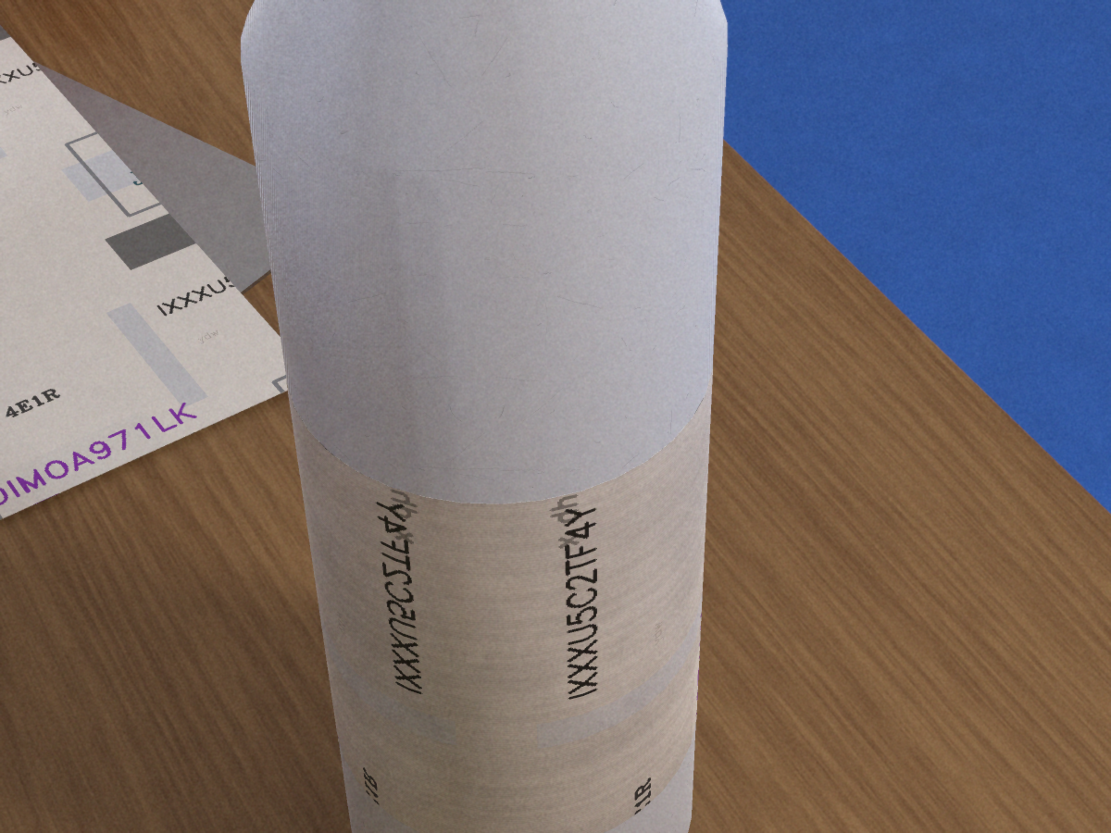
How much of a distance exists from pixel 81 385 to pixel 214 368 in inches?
1.63

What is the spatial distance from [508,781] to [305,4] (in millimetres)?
187

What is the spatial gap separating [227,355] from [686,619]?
0.250m

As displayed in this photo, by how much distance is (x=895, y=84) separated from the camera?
2.127 meters

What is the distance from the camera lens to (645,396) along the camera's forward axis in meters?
0.396

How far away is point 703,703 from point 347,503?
0.573 ft

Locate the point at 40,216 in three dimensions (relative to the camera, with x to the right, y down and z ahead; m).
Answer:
(-0.176, -0.068, 0.716)

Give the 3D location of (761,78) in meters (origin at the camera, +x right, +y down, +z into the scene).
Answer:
(0.210, -0.345, 2.139)

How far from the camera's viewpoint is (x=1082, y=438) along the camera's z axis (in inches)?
69.02

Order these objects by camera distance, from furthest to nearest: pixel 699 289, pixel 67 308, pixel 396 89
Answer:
pixel 67 308, pixel 699 289, pixel 396 89

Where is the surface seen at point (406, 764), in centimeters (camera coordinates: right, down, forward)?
(-3.3, 7.8, 46.8)

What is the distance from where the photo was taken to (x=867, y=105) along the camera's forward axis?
82.77 inches

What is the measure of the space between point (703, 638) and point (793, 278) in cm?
15.8

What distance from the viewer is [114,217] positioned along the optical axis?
715 millimetres

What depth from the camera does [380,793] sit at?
1.594ft

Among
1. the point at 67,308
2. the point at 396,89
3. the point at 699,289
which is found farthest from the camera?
the point at 67,308

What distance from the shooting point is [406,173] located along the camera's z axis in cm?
34.9

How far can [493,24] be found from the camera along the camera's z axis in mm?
341

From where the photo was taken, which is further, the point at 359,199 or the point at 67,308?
the point at 67,308

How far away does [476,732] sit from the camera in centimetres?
45.0

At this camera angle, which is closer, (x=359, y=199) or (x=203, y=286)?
(x=359, y=199)

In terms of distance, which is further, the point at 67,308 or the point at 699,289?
the point at 67,308

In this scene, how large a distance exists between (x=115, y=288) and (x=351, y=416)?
311mm
